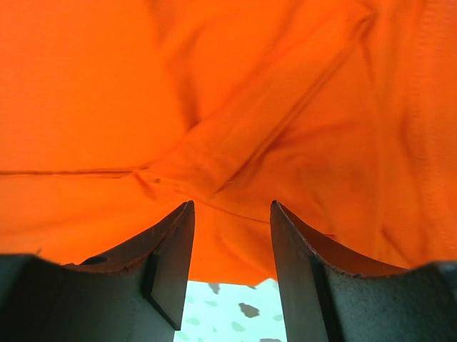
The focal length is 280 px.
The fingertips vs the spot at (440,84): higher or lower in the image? lower
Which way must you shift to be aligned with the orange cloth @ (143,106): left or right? left
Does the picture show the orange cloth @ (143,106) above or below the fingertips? above
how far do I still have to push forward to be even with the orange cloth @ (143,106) approx. 10.5 centimeters
